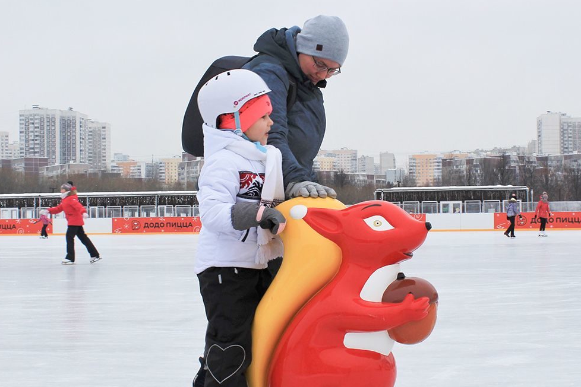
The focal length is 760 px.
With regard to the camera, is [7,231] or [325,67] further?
[7,231]

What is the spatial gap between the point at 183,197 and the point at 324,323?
3381 centimetres

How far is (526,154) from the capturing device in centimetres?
7535

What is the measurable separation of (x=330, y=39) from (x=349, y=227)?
0.73 metres

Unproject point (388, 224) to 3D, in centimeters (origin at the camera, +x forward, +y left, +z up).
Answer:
(229, -30, -9)

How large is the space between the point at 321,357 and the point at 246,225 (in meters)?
0.46

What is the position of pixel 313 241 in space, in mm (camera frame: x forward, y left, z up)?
(2349, -73, -149)

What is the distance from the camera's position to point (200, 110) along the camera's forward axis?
256 centimetres

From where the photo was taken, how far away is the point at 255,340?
2.42m

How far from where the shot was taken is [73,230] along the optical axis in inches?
482

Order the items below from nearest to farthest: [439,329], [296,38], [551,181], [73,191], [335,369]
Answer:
[335,369]
[296,38]
[439,329]
[73,191]
[551,181]

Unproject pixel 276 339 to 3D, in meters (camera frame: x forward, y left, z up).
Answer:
(2.41, 0.04, -0.46)

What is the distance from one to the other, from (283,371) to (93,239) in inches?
943

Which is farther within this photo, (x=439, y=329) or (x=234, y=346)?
(x=439, y=329)

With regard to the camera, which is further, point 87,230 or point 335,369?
point 87,230

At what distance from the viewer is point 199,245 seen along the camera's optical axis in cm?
251

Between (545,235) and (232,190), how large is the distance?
845 inches

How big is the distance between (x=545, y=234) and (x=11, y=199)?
23771 millimetres

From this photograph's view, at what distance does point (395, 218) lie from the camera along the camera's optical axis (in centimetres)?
230

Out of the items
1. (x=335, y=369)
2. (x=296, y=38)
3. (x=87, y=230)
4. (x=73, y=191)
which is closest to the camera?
(x=335, y=369)

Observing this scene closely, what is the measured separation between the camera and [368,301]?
229 centimetres

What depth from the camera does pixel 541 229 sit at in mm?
22439

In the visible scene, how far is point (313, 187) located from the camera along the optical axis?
238 cm
